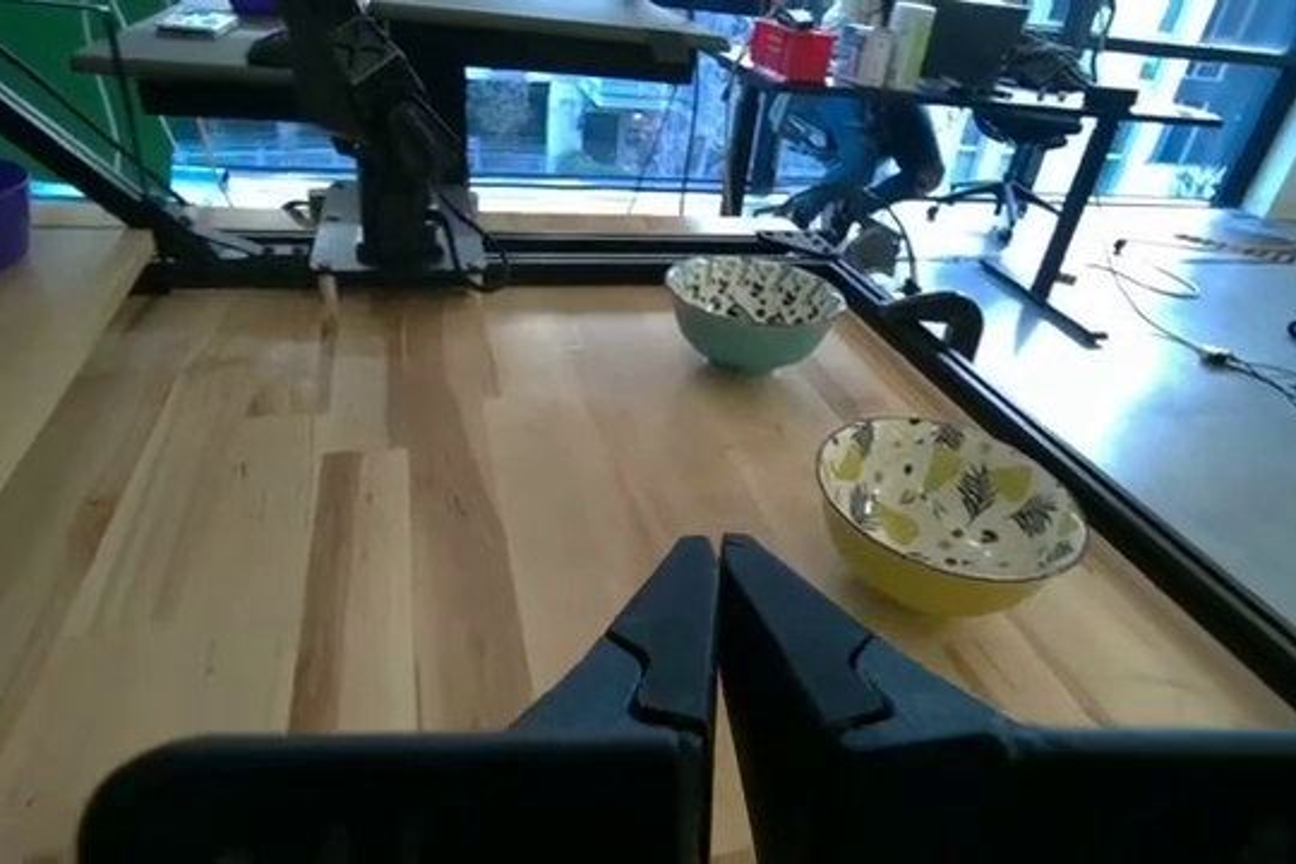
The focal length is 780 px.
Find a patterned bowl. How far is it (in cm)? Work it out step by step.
Pixel: (956, 526)
Opposite edges: (826, 516), (1081, 516)
Size in the image = 1081 - 826 = 255 px
Real size ≈ 11.8 cm
Depth = focal length × real size / size in the image = 780 × 11.8 / 255 = 36.1 cm
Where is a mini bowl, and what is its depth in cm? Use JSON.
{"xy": [726, 284], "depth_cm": 57.7}
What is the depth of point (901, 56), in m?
2.201
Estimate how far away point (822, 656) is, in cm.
6.9
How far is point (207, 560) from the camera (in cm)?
34.1
